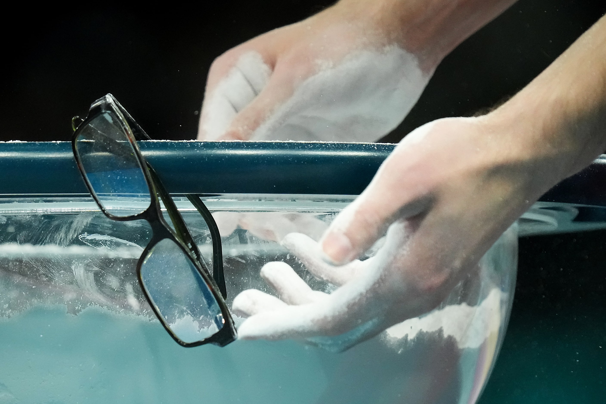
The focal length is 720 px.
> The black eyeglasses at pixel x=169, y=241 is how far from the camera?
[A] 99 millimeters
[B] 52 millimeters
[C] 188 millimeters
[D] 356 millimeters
[D]
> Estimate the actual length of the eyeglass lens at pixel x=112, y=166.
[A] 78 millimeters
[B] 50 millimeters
[B]
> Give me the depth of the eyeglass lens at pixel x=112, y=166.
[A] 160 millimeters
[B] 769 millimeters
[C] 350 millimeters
[C]
